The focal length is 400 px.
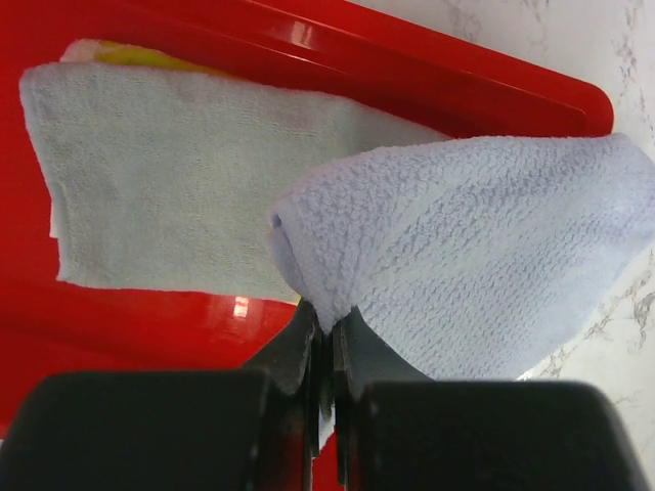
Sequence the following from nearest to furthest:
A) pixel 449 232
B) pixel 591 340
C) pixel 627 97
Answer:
pixel 449 232
pixel 627 97
pixel 591 340

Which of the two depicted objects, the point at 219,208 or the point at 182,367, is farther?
the point at 182,367

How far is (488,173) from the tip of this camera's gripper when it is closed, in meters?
0.078

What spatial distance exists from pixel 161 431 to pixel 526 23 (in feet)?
0.965

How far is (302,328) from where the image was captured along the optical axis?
10.2 cm

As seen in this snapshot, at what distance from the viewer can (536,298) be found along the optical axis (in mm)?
183

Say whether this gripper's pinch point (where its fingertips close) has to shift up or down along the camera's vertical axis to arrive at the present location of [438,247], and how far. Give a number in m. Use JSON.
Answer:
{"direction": "up", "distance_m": 0.019}

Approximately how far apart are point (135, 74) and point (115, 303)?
0.175 meters

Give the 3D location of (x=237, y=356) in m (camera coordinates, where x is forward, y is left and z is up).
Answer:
(0.319, 0.076, -0.087)

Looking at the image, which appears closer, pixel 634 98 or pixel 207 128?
pixel 207 128

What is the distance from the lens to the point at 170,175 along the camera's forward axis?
226mm

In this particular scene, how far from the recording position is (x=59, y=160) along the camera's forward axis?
209mm

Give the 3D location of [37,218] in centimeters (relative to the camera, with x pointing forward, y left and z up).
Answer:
(28.1, 20.9, 2.0)

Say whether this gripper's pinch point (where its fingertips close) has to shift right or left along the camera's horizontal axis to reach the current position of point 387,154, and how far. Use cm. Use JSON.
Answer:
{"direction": "right", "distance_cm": 2.1}

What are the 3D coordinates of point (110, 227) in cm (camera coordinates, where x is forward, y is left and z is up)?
(23.4, 13.1, 1.1)

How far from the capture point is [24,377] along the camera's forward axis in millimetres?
326

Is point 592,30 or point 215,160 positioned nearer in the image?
point 215,160

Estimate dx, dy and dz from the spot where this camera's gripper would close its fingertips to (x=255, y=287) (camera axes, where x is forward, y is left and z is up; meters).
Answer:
(0.108, 0.048, -0.008)

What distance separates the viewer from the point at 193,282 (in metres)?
0.253

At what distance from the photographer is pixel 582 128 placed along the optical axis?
191 mm

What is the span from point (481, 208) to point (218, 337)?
9.12 inches

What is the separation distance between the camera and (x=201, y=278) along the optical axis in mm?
252

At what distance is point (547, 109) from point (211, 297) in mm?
246

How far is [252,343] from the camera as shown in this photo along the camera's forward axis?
0.315m

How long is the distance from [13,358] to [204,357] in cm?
15.4

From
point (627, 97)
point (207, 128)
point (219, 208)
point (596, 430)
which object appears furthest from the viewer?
point (627, 97)

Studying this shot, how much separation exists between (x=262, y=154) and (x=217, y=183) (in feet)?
0.107
